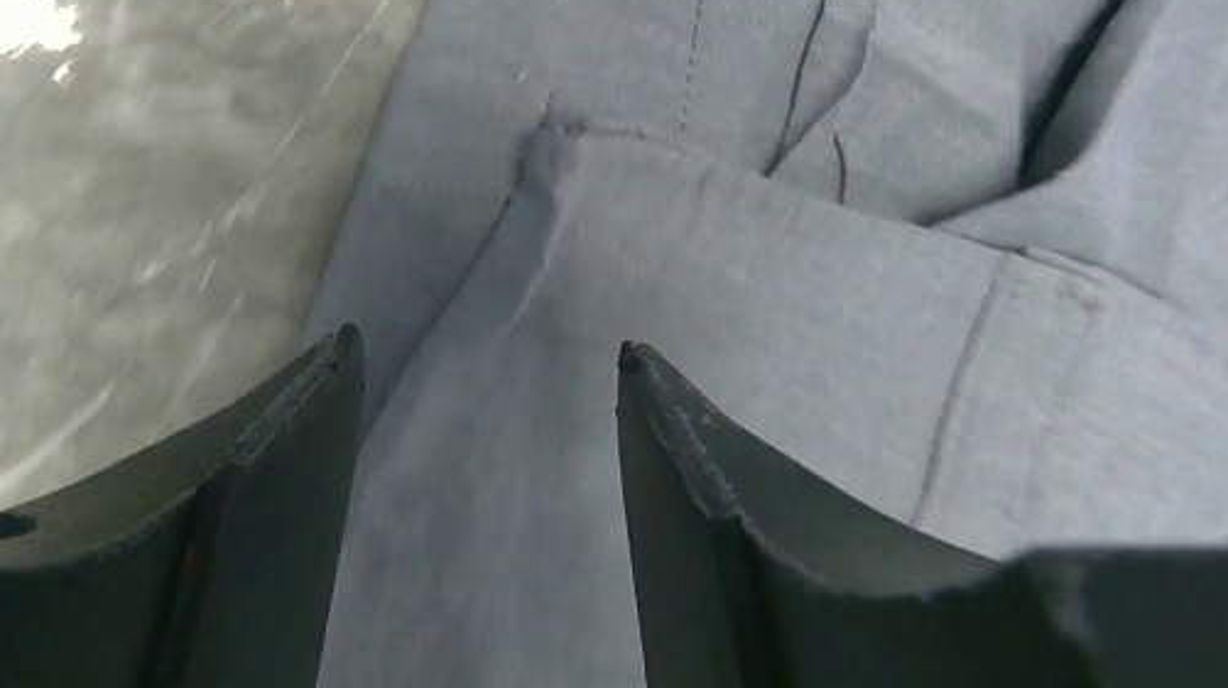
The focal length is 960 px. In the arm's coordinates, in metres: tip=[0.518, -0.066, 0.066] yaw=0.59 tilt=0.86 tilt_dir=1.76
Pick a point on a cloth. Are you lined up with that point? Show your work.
Cloth: pixel (859, 69)
Where the gripper would land, going straight down: (400, 310)
Gap right in the image ≈ 0.107 m
Gap up in the image ≈ 0.051 m
Image right, in the arm's axes = (cos(yaw), sin(yaw)) = (cos(0.59), sin(0.59)) = (0.831, 0.556)
Image up, in the arm's axes = (-sin(yaw), cos(yaw)) = (-0.556, 0.831)
Move = gap right × image right + gap up × image up = 0.107 × (0.831, 0.556) + 0.051 × (-0.556, 0.831) = (0.061, 0.102) m
Target = tip + move = (0.518, -0.066) + (0.061, 0.102) = (0.579, 0.036) m
Length of the move = √(0.061² + 0.102²) = 0.119 m
Lined up (within 0.02 m)? 0.119 ≥ 0.02, so no
